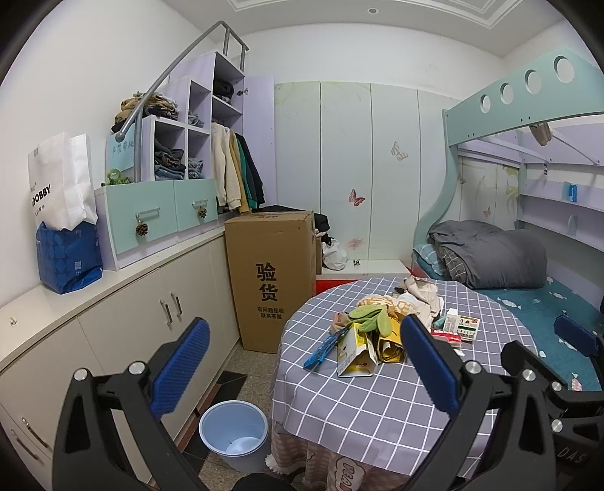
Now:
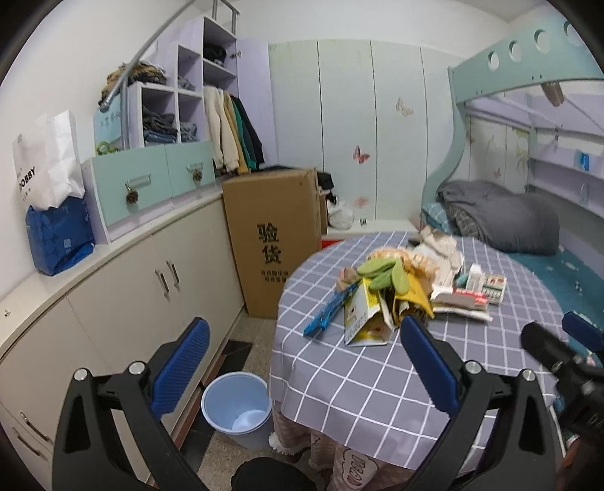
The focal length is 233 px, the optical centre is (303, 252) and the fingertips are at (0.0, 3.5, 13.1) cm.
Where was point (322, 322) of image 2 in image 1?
[319, 358]
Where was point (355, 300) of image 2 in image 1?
[346, 340]
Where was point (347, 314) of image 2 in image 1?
[340, 351]
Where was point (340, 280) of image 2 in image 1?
[334, 322]
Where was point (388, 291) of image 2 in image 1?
[374, 332]
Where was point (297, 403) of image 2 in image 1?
[299, 421]
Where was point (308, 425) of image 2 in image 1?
[308, 438]
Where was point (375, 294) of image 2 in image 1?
[363, 336]
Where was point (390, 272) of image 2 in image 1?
[376, 317]
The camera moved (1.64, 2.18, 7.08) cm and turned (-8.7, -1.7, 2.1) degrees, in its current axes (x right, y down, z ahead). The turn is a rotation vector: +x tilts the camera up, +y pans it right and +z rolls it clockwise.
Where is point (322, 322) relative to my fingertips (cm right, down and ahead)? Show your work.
Same point in image 1: (319, 358)
Lens distortion: small
With the camera's turn undone = (319, 358) rotated by (8.7, 1.7, -2.1) degrees = (328, 317)
Parallax in x = 328 - 322 = 6 px, too small to triangulate
Depth by eye ~ 27.8 cm
Right of the camera ~ 2.2 cm
Down from the camera ~ 8.6 cm
From the fingertips = (right, down, depth) - fingertips = (2.2, 8.6, 27.8) - (0.0, 3.5, 13.1) = (2.2, 5.1, 14.7) cm
Between the fingers? no
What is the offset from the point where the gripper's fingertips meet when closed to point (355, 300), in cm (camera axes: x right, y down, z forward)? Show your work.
Same point in image 1: (346, 340)
Lens distortion: small
With the camera's turn undone = (346, 340) rotated by (8.7, 1.7, -2.1) degrees = (354, 300)
Parallax in x = 354 - 355 = -1 px, too small to triangulate
Depth by eye ~ 31.7 cm
Right of the camera ~ 7.3 cm
Down from the camera ~ 6.8 cm
From the fingertips = (right, down, depth) - fingertips = (7.3, 6.8, 31.7) - (0.0, 3.5, 13.1) = (7.3, 3.3, 18.6) cm
Between the fingers? no
